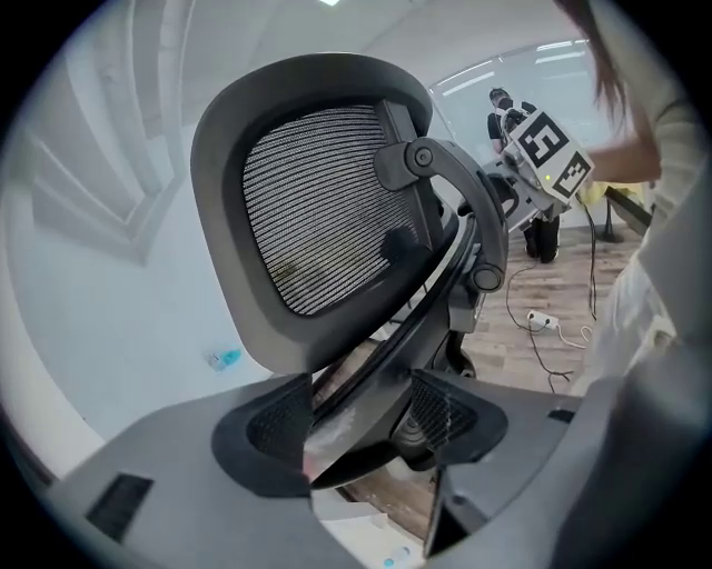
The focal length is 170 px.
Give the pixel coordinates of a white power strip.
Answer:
(540, 321)

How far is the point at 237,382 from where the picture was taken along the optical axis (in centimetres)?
82.0

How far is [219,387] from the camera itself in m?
0.668

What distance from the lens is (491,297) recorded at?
1.260m

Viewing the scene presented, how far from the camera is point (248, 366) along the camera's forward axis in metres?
0.953

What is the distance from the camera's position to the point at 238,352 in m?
0.936

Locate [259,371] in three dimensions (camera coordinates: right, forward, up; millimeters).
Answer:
(-686, 996, -611)

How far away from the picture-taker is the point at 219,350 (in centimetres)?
87.2

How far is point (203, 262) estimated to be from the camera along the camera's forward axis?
2.757ft

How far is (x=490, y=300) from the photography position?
124.0 cm

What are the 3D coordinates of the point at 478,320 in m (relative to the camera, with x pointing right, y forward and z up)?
(0.962, 1.152, -0.288)
